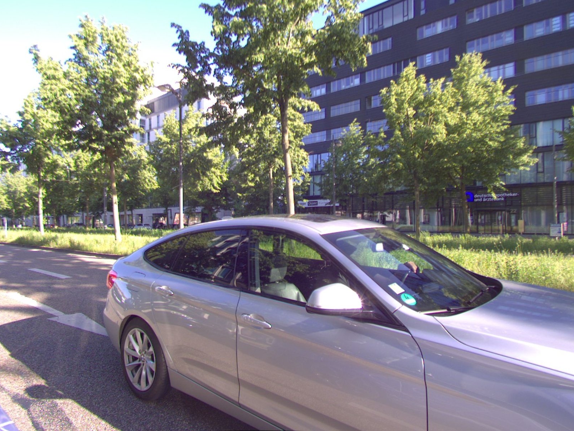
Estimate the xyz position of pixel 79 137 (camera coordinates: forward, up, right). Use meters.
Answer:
(15.62, 3.45, -9.44)

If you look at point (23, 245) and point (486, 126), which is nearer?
point (23, 245)

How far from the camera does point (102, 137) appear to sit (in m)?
14.9

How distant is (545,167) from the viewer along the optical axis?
121 ft

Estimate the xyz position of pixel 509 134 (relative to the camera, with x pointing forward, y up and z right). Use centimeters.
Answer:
(2624, 549, 1547)

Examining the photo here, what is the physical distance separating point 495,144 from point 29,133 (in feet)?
109

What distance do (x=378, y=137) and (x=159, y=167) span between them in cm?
2025

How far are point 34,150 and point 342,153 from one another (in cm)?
2427

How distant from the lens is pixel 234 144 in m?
11.9

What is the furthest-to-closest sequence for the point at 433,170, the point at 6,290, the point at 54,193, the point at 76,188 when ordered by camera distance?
the point at 54,193, the point at 76,188, the point at 433,170, the point at 6,290

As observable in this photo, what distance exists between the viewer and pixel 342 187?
32.4m

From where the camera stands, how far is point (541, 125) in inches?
1461

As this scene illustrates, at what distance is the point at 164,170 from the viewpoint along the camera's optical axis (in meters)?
30.8

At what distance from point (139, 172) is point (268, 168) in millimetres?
17745

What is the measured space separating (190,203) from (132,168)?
46.9ft

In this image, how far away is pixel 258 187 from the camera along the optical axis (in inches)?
1486

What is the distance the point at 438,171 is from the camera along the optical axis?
93.7 feet

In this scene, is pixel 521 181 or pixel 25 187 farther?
pixel 25 187

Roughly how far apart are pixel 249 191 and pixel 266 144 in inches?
538

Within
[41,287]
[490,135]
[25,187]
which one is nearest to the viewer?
[41,287]

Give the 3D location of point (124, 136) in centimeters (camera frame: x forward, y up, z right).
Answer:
(1483, 327, -697)

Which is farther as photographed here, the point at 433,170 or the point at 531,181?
the point at 531,181

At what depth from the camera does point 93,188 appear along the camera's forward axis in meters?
41.6
